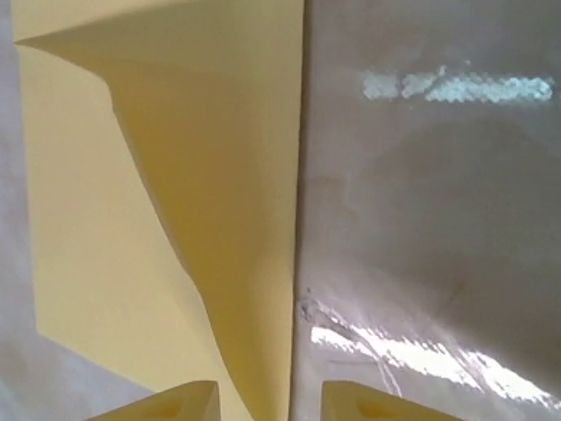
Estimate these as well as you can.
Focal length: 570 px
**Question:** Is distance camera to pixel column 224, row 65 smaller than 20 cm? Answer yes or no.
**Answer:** Yes

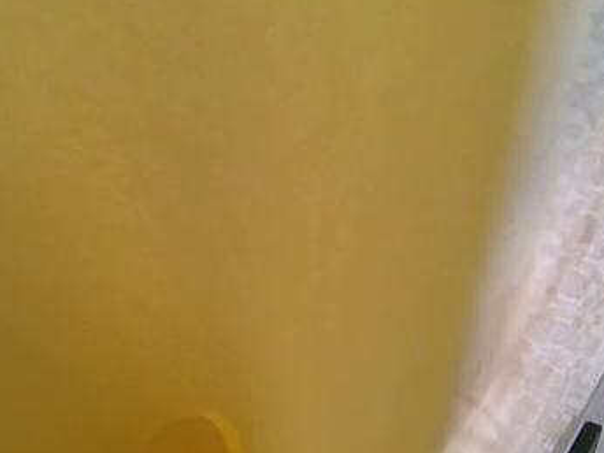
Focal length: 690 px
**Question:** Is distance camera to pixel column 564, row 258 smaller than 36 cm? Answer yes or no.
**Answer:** Yes

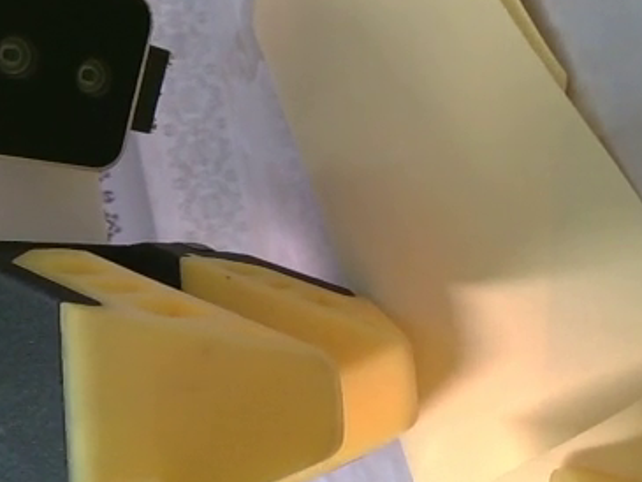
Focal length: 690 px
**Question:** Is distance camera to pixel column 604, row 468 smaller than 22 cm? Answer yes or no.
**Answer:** Yes

